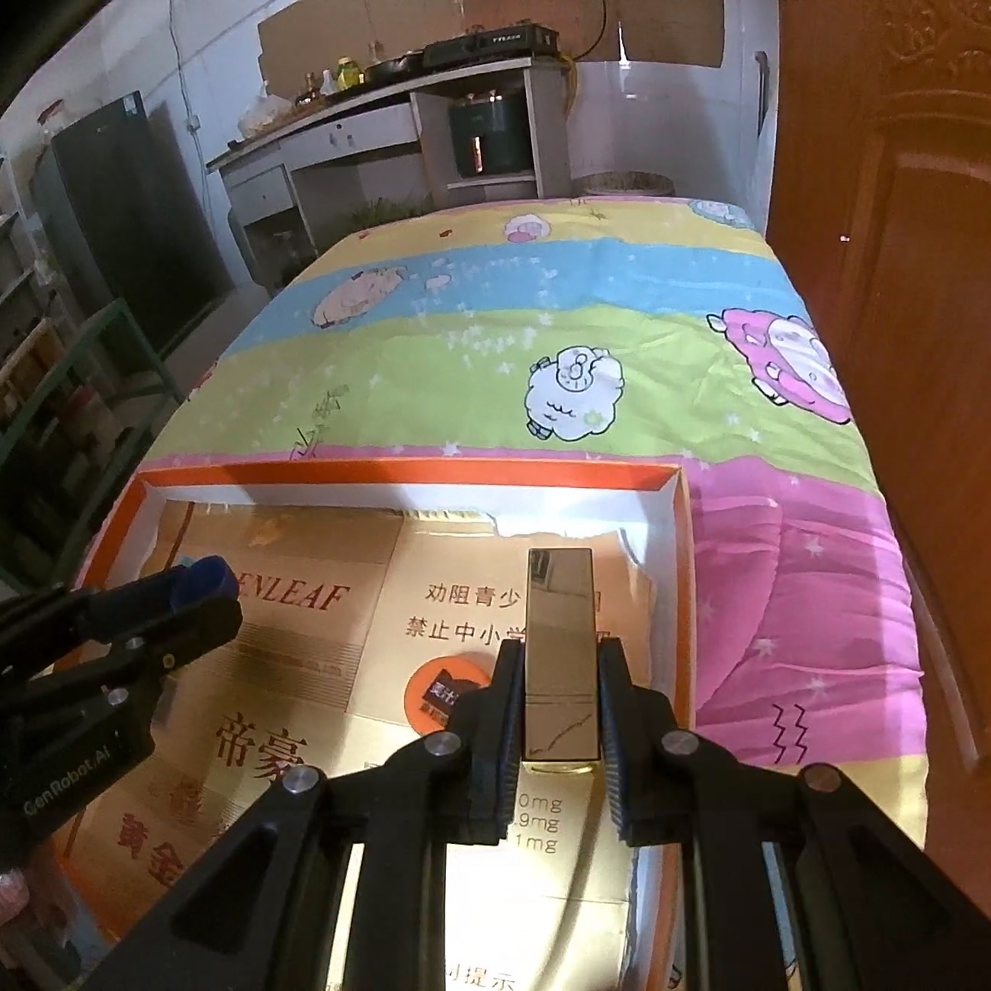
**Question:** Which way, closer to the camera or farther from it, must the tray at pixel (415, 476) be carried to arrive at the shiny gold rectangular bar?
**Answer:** Closer.

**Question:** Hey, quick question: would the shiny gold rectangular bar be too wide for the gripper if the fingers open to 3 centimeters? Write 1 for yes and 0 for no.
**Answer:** 0

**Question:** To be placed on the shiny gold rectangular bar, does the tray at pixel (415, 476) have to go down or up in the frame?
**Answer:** Down.

